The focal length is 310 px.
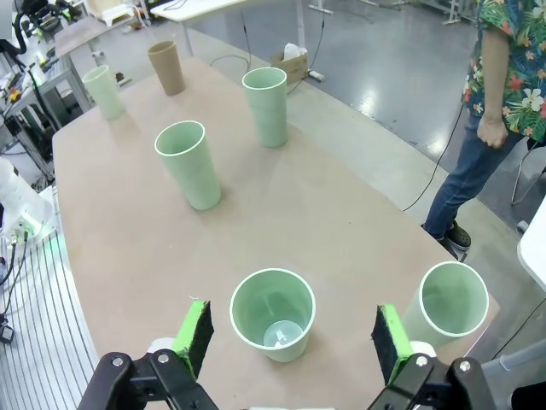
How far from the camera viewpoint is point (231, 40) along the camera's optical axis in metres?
3.220

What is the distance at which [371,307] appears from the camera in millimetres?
446

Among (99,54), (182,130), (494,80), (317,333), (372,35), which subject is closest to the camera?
(317,333)

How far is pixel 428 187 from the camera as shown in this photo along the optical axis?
166.8 cm

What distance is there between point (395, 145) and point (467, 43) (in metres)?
2.494

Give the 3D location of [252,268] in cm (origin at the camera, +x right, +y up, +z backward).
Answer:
(-3.4, -9.0, -51.0)

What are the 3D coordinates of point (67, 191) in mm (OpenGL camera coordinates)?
(-542, 61, -684)

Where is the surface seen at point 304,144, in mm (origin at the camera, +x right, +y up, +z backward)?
(68, 156, -670)

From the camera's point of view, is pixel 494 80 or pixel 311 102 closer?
pixel 494 80

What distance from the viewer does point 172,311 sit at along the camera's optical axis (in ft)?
1.570

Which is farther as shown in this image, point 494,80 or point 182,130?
point 494,80

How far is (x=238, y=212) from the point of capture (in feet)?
1.912

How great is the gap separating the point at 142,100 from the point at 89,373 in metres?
0.809

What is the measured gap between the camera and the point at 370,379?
38.2 centimetres

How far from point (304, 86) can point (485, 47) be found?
77.93 inches

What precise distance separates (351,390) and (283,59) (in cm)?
259.6

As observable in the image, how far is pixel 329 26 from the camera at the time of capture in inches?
125.33

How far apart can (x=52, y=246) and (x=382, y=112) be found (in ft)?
7.188

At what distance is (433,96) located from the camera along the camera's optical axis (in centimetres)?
219.7

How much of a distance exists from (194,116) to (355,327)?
0.653m

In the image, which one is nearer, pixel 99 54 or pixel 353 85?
pixel 99 54

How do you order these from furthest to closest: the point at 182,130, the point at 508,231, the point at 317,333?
1. the point at 508,231
2. the point at 182,130
3. the point at 317,333

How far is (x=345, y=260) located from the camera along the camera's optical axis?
49.9 centimetres
